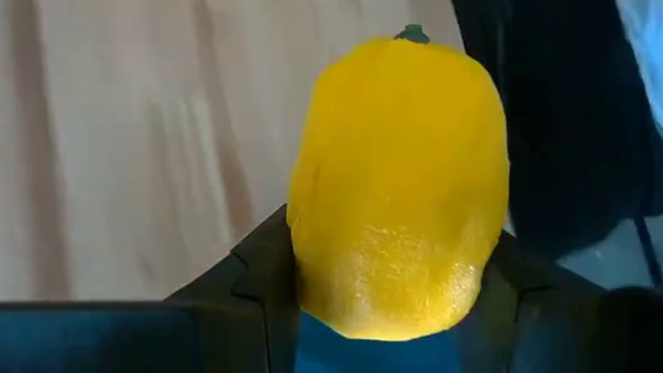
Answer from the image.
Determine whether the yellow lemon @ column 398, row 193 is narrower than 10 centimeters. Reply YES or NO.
YES
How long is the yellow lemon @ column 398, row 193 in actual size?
about 2 inches
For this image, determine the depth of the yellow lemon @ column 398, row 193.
about 3 inches
